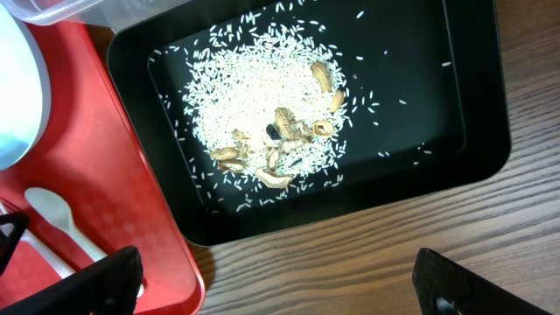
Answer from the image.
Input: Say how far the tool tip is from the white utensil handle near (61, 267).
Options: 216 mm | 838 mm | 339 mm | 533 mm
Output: 339 mm
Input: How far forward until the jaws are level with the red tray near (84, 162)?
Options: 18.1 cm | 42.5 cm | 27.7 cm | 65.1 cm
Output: 18.1 cm
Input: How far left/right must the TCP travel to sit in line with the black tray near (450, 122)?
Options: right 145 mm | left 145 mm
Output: right 145 mm
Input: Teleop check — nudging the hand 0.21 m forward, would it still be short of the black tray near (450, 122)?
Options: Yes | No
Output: No
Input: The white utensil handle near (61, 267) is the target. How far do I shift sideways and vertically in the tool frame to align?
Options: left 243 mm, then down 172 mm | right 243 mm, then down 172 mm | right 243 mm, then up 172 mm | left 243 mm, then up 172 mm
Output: left 243 mm, then down 172 mm
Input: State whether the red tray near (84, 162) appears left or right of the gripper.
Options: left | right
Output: left
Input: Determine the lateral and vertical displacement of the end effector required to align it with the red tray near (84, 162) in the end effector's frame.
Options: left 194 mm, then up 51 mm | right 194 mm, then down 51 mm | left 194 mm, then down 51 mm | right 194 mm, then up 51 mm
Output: left 194 mm, then down 51 mm
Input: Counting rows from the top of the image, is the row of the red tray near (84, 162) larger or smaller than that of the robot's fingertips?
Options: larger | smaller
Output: smaller
